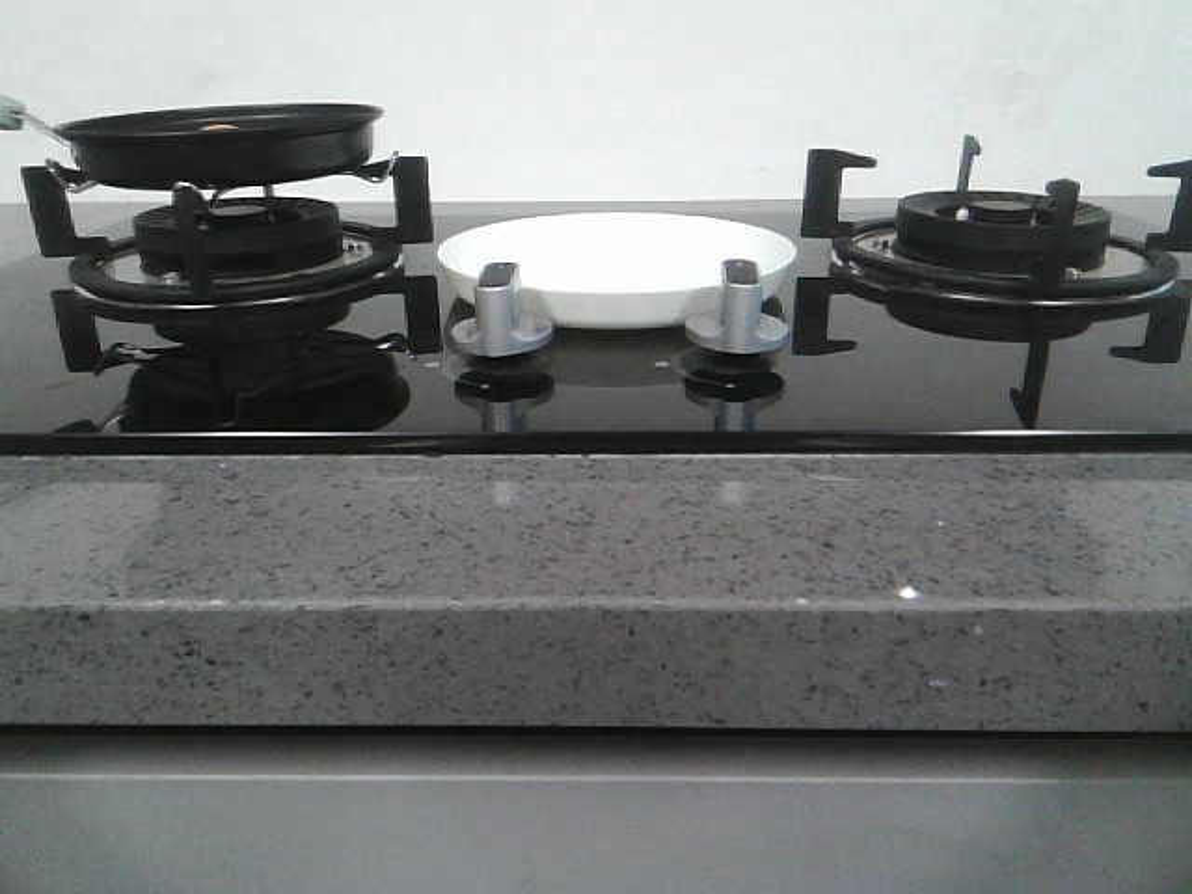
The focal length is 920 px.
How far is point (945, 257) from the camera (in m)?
0.484
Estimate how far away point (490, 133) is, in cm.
76.9
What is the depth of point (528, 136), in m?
0.770
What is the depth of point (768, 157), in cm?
77.1
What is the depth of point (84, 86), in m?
0.764
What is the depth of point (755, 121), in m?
0.761
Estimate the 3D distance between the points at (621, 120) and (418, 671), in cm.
62.3
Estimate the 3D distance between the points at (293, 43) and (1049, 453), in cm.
68.0
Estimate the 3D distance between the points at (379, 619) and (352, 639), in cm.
1.0
